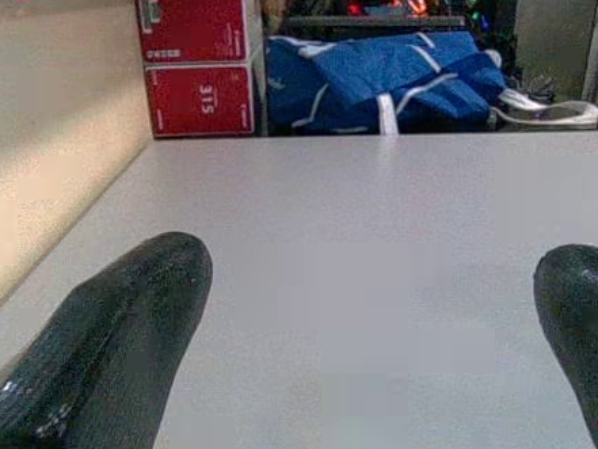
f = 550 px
What's the depth of the point at x=153, y=319 in this frame, in inches? Tell me briefly.
About 3.2 inches from the camera.
Compute the depth of the point at x=365, y=64 in camera coordinates. Answer in inches. Tell me briefly.
31.8 inches or so.
Check whether the point at x=547, y=271 lies at a greater depth than the point at x=415, y=141.
Nope.
Depth of the point at x=198, y=300 from the viewer, in inches? Tell me briefly.
4.0 inches, roughly.
So how far is the point at x=415, y=141 from the point at x=365, y=64, in inches? Tell me briefly.
Roughly 5.5 inches in a straight line.
How distant is the point at x=153, y=319 from the point at x=545, y=129, in inches? Tell me briefly.
Roughly 34.8 inches in a straight line.
Q: distance between the point at x=547, y=271 and the point at x=198, y=300, in inches? Tell me briefly.
It comes to 2.5 inches.
If I'm looking through this camera, how far away is the point at x=454, y=125, in inches? Tell me briefly.
It's about 33.3 inches away.
